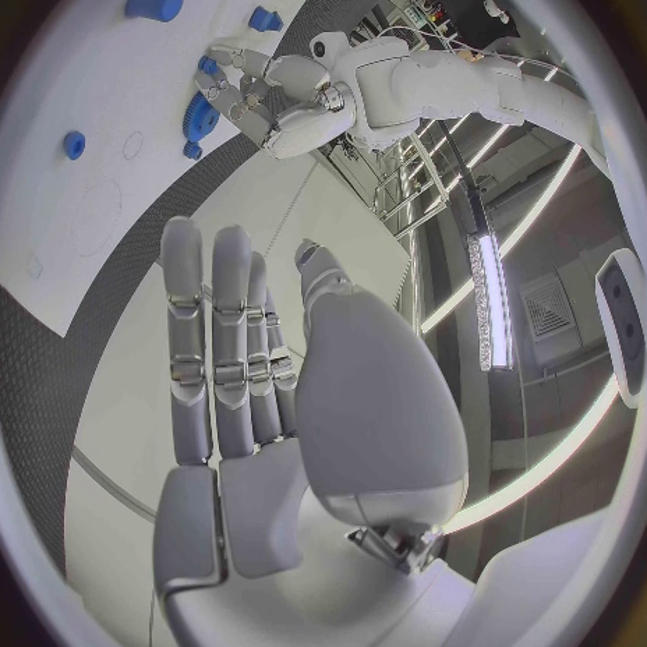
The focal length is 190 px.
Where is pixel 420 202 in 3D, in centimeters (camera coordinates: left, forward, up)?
(-137.0, 223.9, 135.0)

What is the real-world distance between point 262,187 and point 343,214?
1.445 feet

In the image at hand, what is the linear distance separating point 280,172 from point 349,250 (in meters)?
0.49

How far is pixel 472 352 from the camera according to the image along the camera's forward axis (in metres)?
1.50

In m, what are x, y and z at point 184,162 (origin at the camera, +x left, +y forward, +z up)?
(0.194, 0.183, 0.185)

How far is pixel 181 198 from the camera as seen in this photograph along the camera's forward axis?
239mm

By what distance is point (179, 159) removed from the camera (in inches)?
6.59

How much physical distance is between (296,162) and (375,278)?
695mm

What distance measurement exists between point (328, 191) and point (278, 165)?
28.8 centimetres

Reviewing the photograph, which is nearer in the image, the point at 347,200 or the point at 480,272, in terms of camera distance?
the point at 480,272

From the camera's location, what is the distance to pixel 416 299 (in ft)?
6.09

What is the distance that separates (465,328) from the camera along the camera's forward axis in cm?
160.6

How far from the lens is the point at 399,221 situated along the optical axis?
2019mm

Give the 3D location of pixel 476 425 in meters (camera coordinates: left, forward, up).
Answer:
(-1.409, 1.303, -0.746)

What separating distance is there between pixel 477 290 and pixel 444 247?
182.3 centimetres

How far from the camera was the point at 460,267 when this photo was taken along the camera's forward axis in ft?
5.62

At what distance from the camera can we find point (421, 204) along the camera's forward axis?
2.21 meters

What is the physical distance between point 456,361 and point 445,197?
50.45 inches

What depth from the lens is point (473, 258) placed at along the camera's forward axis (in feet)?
1.62
